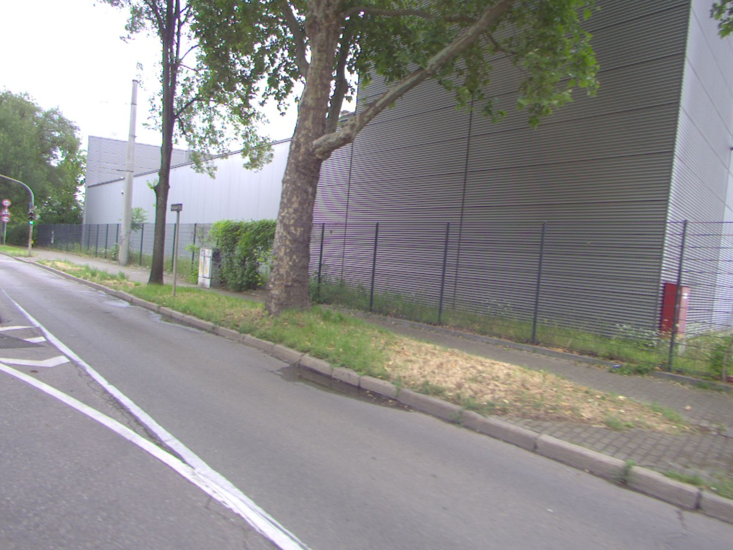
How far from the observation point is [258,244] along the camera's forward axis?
1759 centimetres

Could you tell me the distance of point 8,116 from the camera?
44.0m

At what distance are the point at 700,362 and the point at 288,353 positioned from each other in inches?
314

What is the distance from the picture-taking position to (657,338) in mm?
8854

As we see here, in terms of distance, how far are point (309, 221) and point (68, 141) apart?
180 ft

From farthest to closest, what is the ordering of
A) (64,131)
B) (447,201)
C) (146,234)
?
(64,131), (146,234), (447,201)

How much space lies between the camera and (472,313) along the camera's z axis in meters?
12.1

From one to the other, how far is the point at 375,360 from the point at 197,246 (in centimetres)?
1670

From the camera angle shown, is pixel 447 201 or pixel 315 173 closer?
pixel 315 173

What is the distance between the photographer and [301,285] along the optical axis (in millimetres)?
9343

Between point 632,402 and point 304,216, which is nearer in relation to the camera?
point 632,402

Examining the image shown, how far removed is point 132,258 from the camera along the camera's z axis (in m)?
29.0

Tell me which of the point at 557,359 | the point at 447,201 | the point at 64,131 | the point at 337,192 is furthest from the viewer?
the point at 64,131

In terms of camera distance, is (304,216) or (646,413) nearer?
(646,413)

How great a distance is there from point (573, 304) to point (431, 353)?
5827 millimetres

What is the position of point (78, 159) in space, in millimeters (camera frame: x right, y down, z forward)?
(-37201, -14306, 59455)

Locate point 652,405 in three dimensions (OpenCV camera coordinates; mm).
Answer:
(3834, 1686, 5961)

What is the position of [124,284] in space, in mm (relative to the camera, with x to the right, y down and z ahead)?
(-8966, 348, 16897)

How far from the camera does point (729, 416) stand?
19.2ft

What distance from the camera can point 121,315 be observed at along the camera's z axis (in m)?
11.1

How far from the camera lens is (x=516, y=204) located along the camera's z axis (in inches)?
514

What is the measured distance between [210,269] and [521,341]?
1374 centimetres

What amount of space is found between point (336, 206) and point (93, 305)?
9.76m
